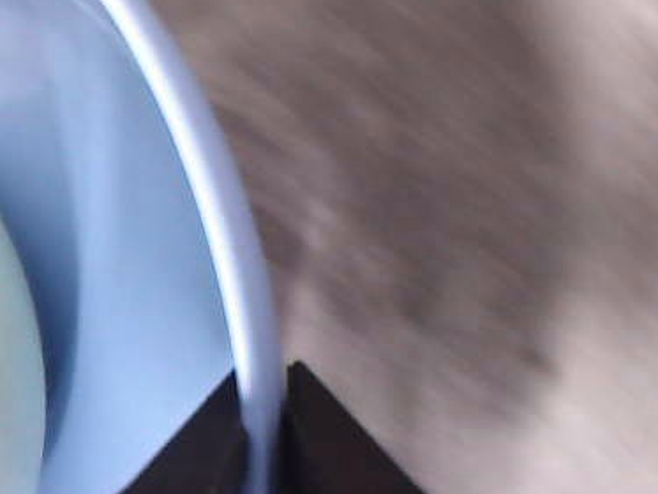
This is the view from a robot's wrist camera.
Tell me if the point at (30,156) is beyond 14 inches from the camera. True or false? false
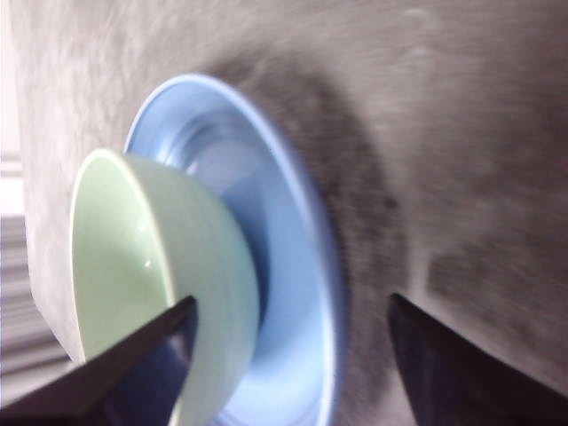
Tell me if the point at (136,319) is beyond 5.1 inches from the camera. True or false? true
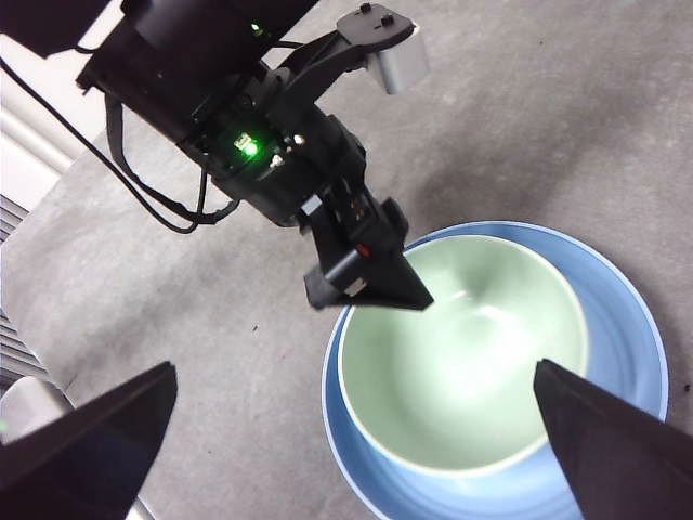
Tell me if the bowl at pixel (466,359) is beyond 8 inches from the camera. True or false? true
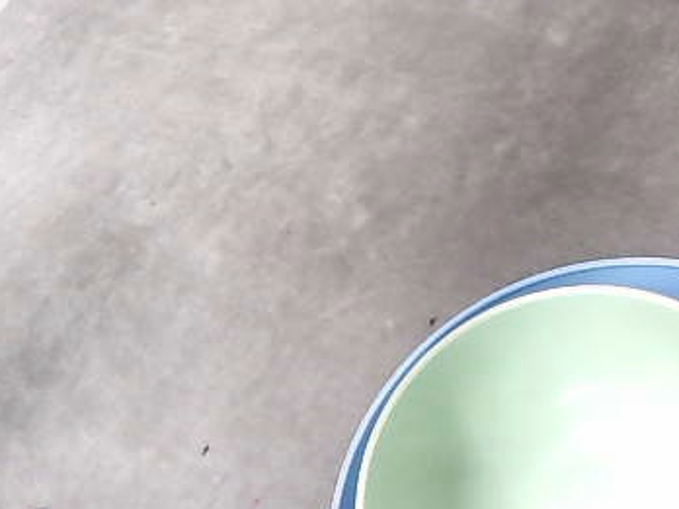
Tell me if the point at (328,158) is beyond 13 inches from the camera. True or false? true
